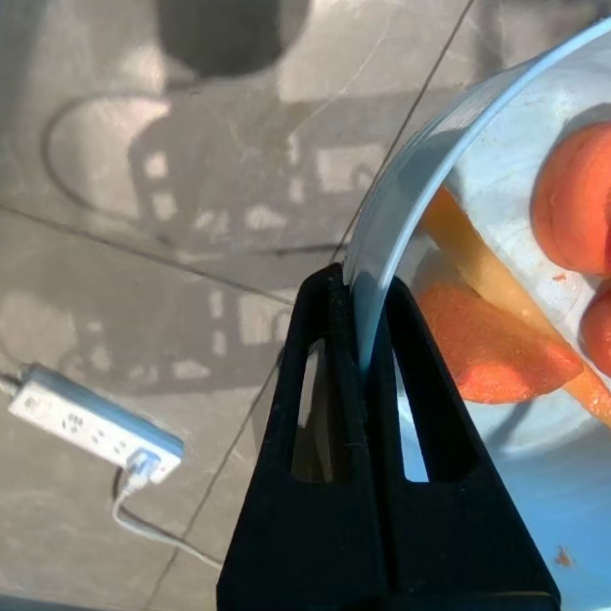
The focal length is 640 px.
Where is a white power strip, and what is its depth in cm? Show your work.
Position in the image: (56, 405)
Edges: (20, 386), (177, 465)
Span in pixels = √((177 - 20)² + (465 - 386)²) = 176 px
Actual span ≈ 20.4 cm
Distance = focal length × actual span / span in pixels = 640 × 20.4 / 176 = 74.2 cm
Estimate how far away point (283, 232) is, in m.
0.65
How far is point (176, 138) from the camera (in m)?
0.58
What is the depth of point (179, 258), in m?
0.66
